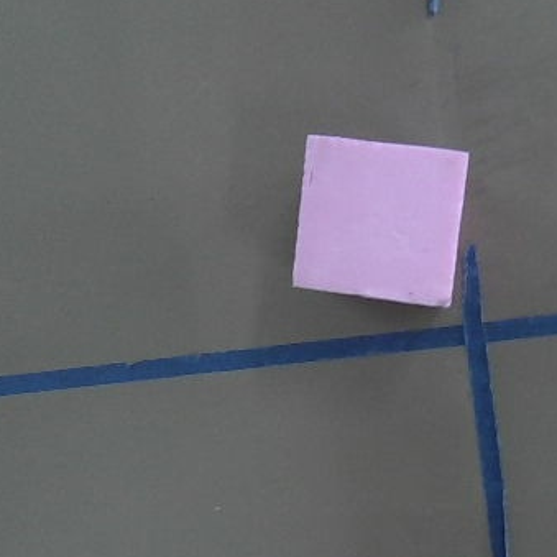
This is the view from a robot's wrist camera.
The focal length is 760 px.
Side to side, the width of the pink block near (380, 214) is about 0.061 m.
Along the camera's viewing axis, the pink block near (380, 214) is 0.293 m out.
